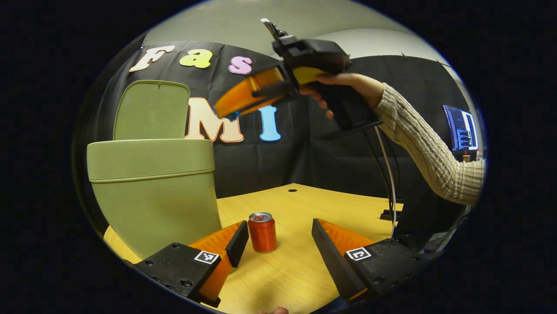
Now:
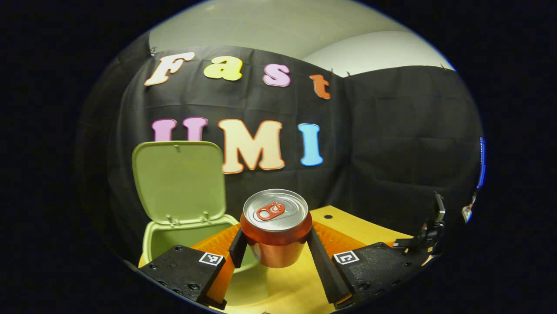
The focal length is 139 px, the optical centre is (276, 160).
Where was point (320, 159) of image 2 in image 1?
[278, 136]
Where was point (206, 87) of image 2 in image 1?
[179, 72]
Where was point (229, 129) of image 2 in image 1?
[194, 106]
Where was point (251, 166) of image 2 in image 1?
[212, 138]
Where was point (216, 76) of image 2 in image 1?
[189, 65]
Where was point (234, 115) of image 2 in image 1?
[200, 95]
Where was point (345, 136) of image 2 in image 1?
[302, 117]
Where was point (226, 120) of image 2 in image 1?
[192, 98]
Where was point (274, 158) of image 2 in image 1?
[234, 132]
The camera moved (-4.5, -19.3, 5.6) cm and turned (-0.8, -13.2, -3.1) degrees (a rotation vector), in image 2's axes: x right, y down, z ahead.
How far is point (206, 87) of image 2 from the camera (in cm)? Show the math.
Same point in image 1: (179, 72)
Lens distortion: too large to triangulate
Depth by eye ≈ 57.1 cm
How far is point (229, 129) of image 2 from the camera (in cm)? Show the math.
Same point in image 1: (194, 106)
Lens distortion: too large to triangulate
Depth by eye ≈ 63.8 cm
